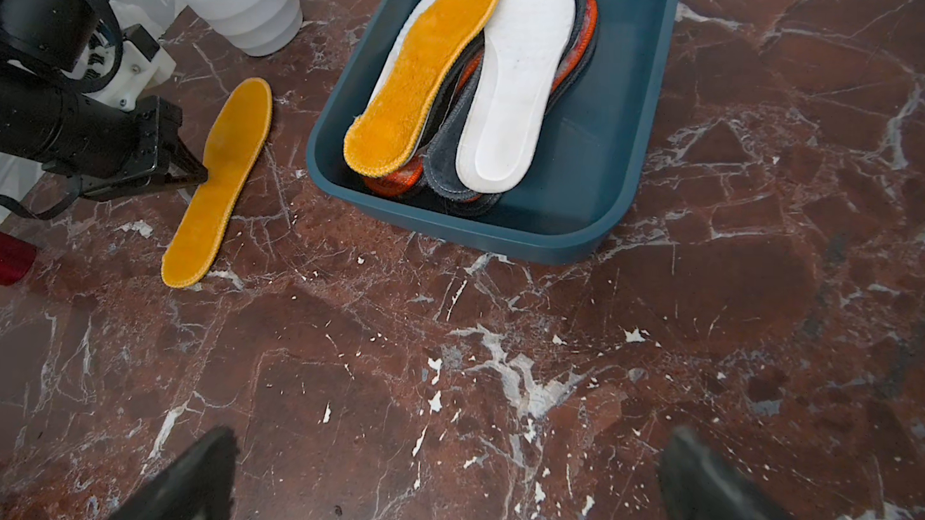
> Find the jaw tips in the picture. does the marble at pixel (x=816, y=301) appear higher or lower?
Higher
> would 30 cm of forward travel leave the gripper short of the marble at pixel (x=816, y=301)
No
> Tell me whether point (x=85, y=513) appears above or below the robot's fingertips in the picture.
Below
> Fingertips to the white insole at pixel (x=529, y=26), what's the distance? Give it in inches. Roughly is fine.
14 in
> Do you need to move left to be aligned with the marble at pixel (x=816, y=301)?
No
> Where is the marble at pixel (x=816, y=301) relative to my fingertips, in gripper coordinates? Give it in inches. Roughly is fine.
9 in to the right, 3 in down, 6 in forward
